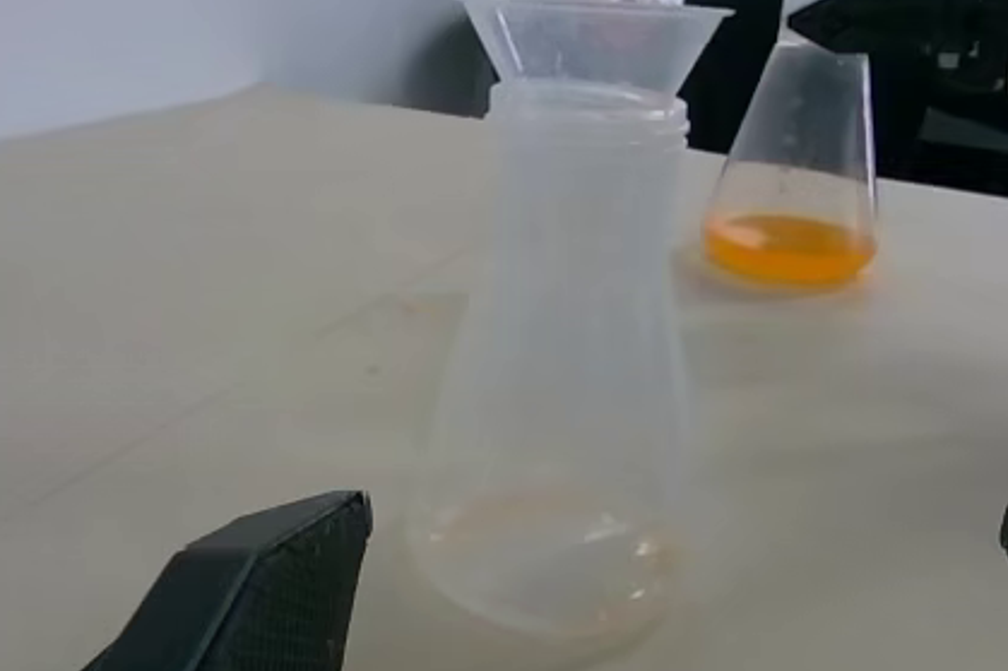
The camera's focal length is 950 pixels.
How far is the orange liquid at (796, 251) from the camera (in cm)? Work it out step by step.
Real size ~ 8.8 cm
Opposite edges: (706, 251), (874, 251)
Apparent size = 874 - 706 = 168 px
Depth = focal length * real size / apparent size = 950 * 8.8 / 168 = 49.8 cm
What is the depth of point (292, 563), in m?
0.080
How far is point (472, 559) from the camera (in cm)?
27.0
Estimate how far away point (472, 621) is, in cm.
25.2
